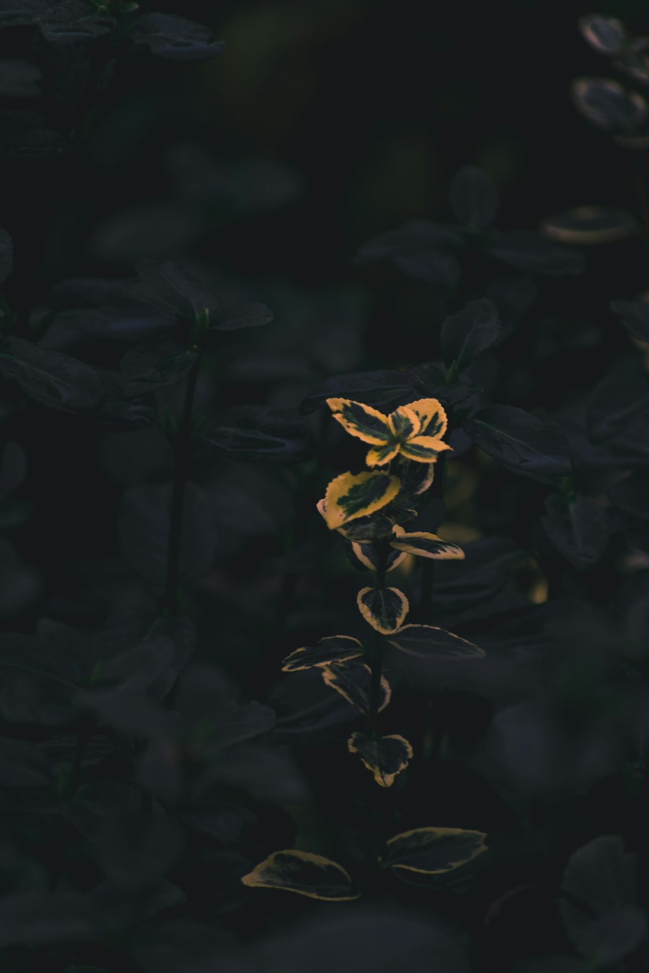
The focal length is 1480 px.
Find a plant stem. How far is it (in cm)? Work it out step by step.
Location: (180, 490)
Endpoints: (169, 612), (198, 351)
Apparent size = √((198 - 169)² + (612 - 351)²) = 263 px
Real size ≈ 7.3 cm
Depth = focal length × real size / apparent size = 1480 × 7.3 / 263 = 41.1 cm
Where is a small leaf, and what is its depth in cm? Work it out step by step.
Location: (303, 876)
Endpoints: (244, 875), (359, 892)
Apparent size = √((359 - 244)² + (892 - 875)²) = 116 px
Real size ≈ 2.9 cm
Depth = focal length × real size / apparent size = 1480 × 2.9 / 116 = 37.0 cm
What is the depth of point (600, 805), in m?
0.405
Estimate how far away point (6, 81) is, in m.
0.434
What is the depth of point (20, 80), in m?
0.438
